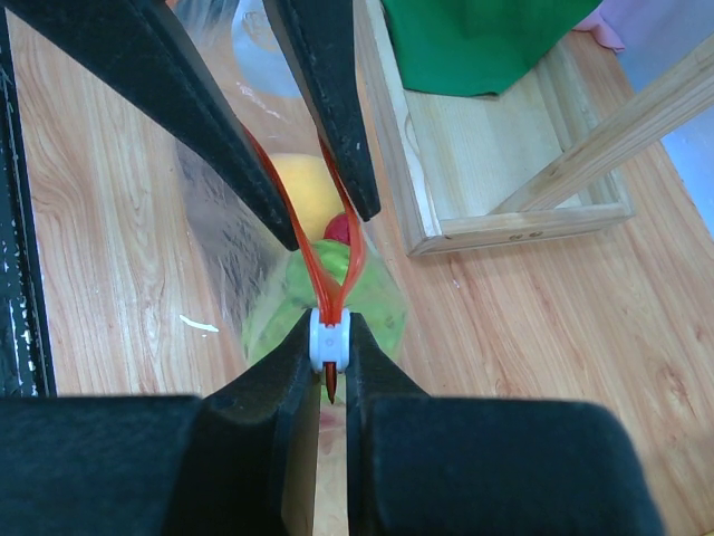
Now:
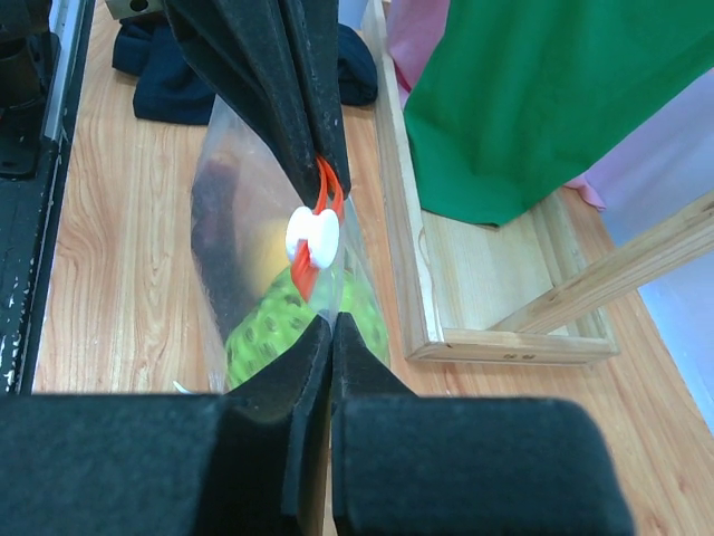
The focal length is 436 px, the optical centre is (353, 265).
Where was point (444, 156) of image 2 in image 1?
[427, 22]
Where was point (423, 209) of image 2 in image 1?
[409, 90]
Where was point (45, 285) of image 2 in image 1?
[33, 244]
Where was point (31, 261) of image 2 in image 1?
[13, 223]
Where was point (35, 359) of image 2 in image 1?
[45, 316]
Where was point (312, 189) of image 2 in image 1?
moved
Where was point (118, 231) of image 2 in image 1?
[90, 176]
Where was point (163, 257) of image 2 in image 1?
[142, 194]
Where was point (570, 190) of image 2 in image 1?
[582, 34]
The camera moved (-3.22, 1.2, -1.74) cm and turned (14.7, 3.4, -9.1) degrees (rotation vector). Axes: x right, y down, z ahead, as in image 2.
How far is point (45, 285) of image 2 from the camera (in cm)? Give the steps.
Match in image 1: (33, 244)
Lens distortion: small
Without the rotation = (33, 244) rotated by (-14.7, -3.4, 9.1) degrees = (-12, 302)
Shift in x = -12 - 45 = -57 px
Pixels from centre = -12 - 353 = -365 px
Depth = (focal length · move right - pixels from centre · move ahead) / shift = (436 · (-3.22) - (-365) · (-1.74)) / (-57) = (-1403.92 - 635.1) / (-57) = -2039.02 / (-57) = 35.8 cm
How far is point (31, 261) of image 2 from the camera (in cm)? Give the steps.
Match in image 1: (13, 223)
Lens distortion: small
Without the rotation = (13, 223) rotated by (-14.7, -3.4, 9.1) degrees = (-25, 278)
Shift in x = -25 - 31 = -56 px
Pixels from centre = -25 - 353 = -378 px
Depth = (focal length · move right - pixels from centre · move ahead) / shift = (436 · (-3.22) - (-378) · (-1.74)) / (-56) = (-1403.92 - 657.72) / (-56) = -2061.64 / (-56) = 36.8 cm
